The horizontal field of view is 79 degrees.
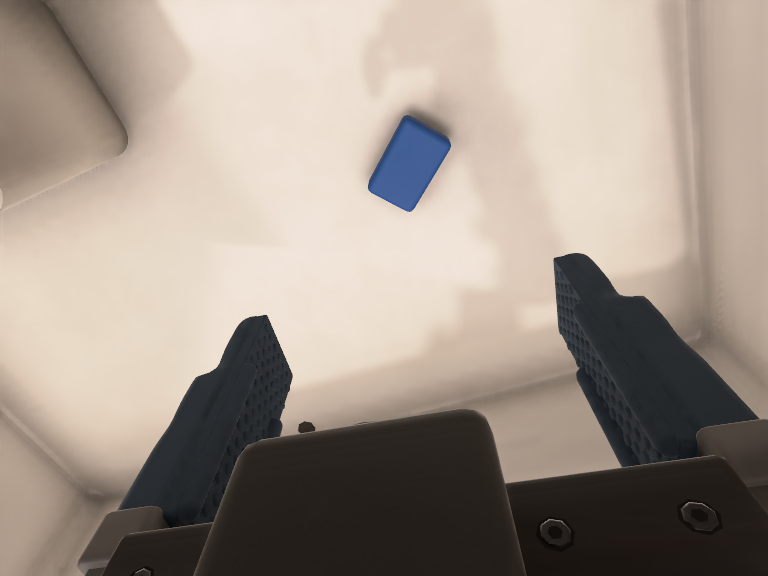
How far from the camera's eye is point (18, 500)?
41.1 cm

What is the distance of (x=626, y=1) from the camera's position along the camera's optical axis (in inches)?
10.11

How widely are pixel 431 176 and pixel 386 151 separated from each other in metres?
0.032

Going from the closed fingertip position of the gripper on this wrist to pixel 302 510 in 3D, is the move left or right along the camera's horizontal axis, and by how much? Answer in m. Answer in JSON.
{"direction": "left", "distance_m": 0.018}

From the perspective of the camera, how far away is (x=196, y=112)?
290 millimetres

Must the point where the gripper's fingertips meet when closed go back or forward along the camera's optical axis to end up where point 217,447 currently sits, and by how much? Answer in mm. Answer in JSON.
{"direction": "back", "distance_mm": 50}

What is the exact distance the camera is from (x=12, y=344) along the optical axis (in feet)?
1.260

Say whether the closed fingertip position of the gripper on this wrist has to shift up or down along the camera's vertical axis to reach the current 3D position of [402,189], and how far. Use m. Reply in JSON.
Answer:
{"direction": "up", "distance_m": 0.074}

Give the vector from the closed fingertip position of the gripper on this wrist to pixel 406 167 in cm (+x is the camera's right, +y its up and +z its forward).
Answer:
(0.4, 8.6, 12.9)

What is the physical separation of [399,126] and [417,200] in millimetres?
47

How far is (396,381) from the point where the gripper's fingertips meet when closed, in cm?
24.9

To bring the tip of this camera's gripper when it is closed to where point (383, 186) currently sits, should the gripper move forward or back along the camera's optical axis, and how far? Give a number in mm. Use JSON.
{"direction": "forward", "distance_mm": 136}

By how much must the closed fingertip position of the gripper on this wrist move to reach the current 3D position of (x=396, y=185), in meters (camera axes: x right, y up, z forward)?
(-0.002, 0.076, 0.135)

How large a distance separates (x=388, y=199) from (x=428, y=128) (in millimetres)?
50

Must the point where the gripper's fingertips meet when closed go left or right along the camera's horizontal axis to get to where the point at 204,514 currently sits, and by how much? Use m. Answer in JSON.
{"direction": "left", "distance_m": 0.049}

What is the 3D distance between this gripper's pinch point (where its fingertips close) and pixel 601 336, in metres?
0.064

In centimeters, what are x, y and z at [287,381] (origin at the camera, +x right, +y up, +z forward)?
(-3.4, -3.3, 16.4)

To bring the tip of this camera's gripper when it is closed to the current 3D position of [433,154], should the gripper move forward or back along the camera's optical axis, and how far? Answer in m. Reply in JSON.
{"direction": "forward", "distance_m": 0.125}

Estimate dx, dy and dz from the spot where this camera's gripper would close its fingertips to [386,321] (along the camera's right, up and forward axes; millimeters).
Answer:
(-8, -15, 208)

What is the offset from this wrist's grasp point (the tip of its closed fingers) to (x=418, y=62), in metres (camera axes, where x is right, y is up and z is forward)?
(0.011, 0.145, 0.116)
